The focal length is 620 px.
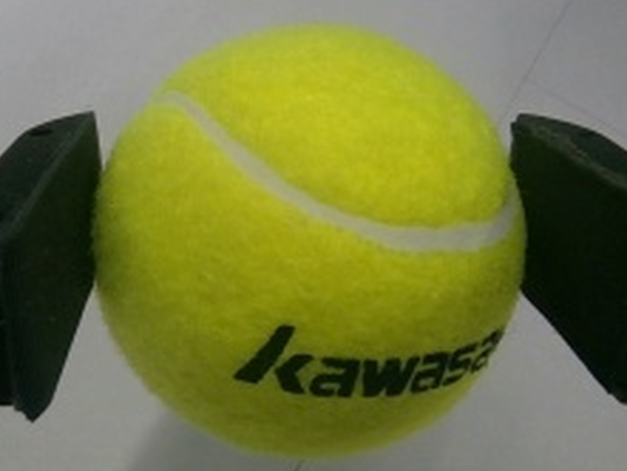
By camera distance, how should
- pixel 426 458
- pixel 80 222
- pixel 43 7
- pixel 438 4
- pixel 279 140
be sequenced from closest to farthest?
pixel 279 140
pixel 80 222
pixel 426 458
pixel 43 7
pixel 438 4

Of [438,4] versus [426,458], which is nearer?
[426,458]

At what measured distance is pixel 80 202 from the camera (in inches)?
3.53

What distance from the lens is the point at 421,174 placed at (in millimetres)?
68

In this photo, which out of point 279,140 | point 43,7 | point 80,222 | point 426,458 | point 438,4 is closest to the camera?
point 279,140

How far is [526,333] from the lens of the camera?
19.7 cm

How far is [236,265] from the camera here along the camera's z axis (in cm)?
6.5

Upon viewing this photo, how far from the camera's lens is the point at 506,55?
0.25 m

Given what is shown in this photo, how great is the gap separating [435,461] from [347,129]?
5.26 inches

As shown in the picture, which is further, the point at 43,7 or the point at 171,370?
the point at 43,7

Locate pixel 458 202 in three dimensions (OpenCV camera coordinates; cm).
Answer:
(1.6, -0.4, 7.0)

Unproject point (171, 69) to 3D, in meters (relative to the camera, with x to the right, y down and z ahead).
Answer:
(-0.051, -0.060, 0.215)

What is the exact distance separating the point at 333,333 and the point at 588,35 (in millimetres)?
244

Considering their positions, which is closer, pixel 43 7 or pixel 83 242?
pixel 83 242

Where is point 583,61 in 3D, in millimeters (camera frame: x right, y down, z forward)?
(108, -71, 254)

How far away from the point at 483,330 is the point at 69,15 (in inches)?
7.97

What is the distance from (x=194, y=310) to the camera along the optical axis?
0.222 ft

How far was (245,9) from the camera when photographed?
0.765 ft

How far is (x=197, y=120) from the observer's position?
70 mm

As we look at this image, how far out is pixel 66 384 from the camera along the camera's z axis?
16.4 cm

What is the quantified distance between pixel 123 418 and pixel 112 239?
0.327ft

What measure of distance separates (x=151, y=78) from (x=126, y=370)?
0.10 metres

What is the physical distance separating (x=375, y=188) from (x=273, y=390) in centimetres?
2.5
